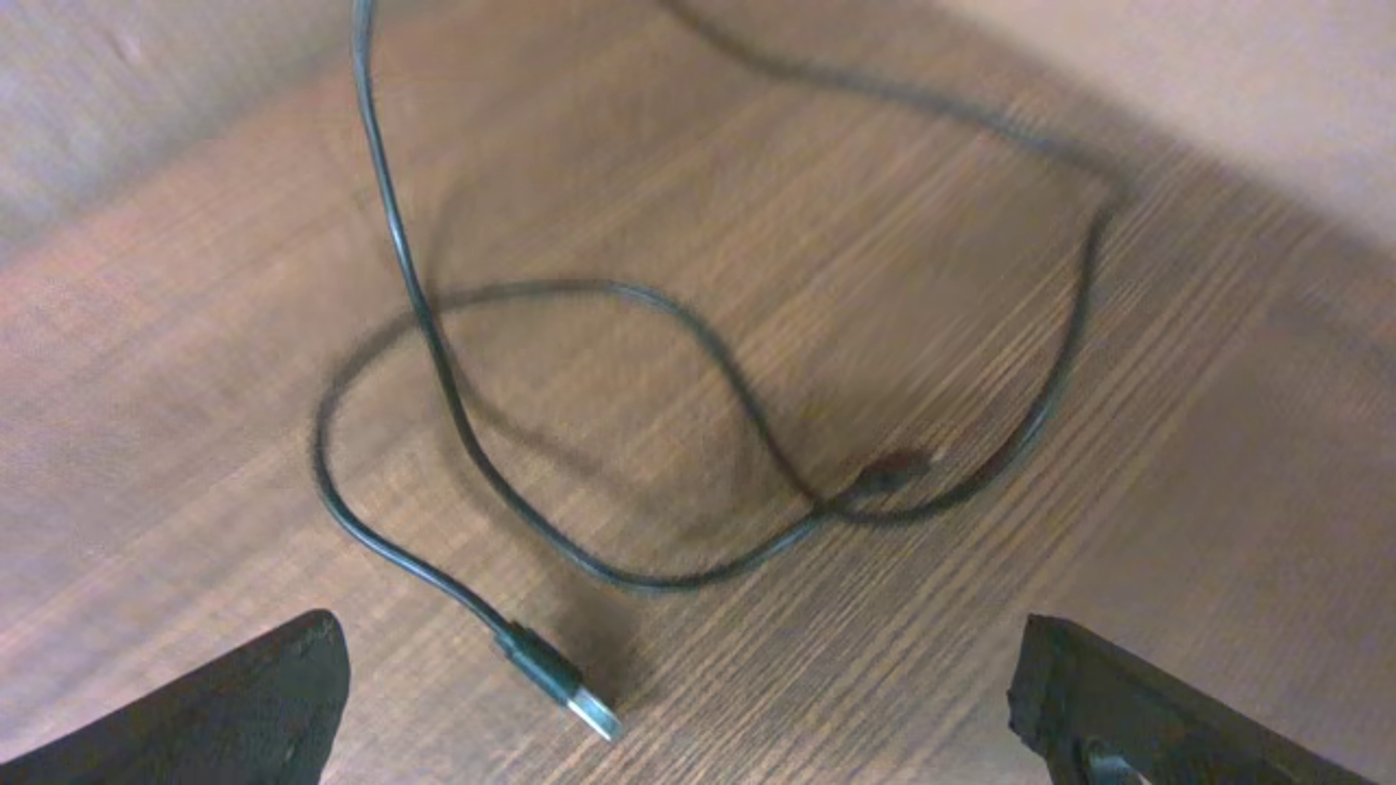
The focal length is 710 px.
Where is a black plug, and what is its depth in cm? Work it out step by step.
Pixel: (531, 653)
Opposite edges: (507, 632), (621, 733)
Apparent size = √((621 - 507)² + (733 - 632)²) = 152 px
Physical size ≈ 3.4 cm
Distance = focal length × physical size / apparent size = 710 × 3.4 / 152 = 15.9 cm
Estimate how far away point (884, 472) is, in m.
0.18
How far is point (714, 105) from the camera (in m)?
0.24
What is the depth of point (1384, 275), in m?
0.21
